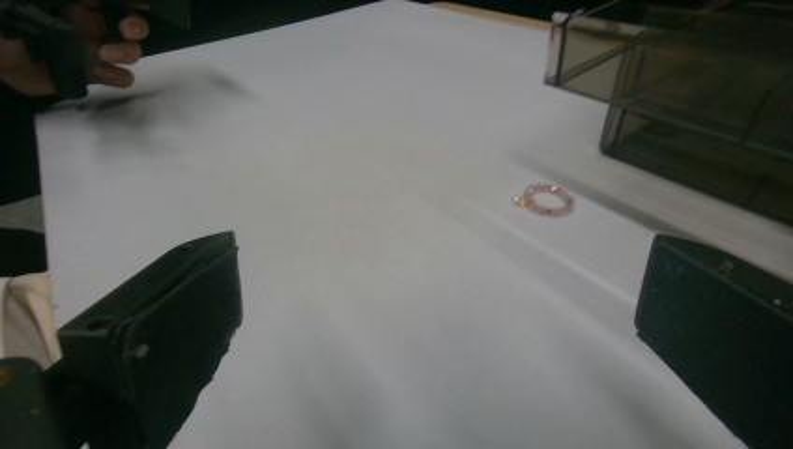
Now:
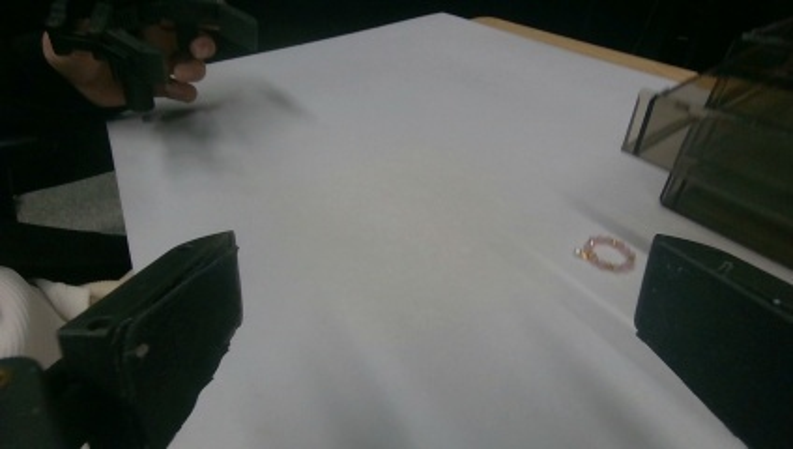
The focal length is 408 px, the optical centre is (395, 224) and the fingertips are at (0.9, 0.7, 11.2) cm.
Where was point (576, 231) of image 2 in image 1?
[515, 181]
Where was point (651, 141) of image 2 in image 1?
[573, 73]
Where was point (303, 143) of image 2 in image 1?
[245, 121]
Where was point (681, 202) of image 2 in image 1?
[621, 149]
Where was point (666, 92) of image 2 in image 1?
[581, 19]
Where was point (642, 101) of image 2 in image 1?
[556, 29]
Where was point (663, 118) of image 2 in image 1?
[581, 53]
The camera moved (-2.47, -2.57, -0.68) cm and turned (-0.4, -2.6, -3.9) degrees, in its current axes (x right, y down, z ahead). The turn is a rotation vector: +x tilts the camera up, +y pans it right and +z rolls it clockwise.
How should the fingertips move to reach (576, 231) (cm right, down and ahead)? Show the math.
In image 1: (515, 181)
Lens distortion: small
Without the rotation = (515, 181) rotated by (0.4, 2.6, 3.9) degrees = (538, 186)
Parallax in y = 186 - 231 = -45 px
Pixels from centre = 186 - 224 = -38 px
Depth = (focal length * move down - pixels from centre * move ahead) / parallax = (408 * (-2.57) - (-38) * (-0.68)) / (-45) = (-1048.56 - 25.84) / (-45) = -1074.4 / (-45) = 23.9 cm
Right of the camera = (x - centre x) * depth / focal length = (576 - 395) * 23.9 / 408 = 10.6 cm
Down from the camera = (y - centre y) * depth / focal length = (231 - 224) * 23.9 / 408 = 0.4 cm
From the fingertips = (right, down, depth) - fingertips = (10.6, 0.4, 23.9) - (0.9, 0.7, 11.2) = (9.7, -0.3, 12.7) cm
Would closing now pinch that exact spot? no
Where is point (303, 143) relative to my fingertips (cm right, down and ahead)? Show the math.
In image 1: (245, 121)
Lens distortion: small
Without the rotation = (245, 121) rotated by (0.4, 2.6, 3.9) degrees = (273, 110)
Parallax in y = 110 - 143 = -33 px
Pixels from centre = 110 - 224 = -114 px
Depth = (focal length * move down - pixels from centre * move ahead) / parallax = (408 * (-2.57) - (-114) * (-0.68)) / (-33) = (-1048.56 - 77.52) / (-33) = -1126.08 / (-33) = 34.1 cm
Right of the camera = (x - centre x) * depth / focal length = (303 - 395) * 34.1 / 408 = -7.7 cm
Down from the camera = (y - centre y) * depth / focal length = (143 - 224) * 34.1 / 408 = -6.8 cm
From the fingertips = (right, down, depth) - fingertips = (-7.7, -6.8, 34.1) - (0.9, 0.7, 11.2) = (-8.6, -7.5, 22.9) cm
Would closing now pinch that exact spot? no
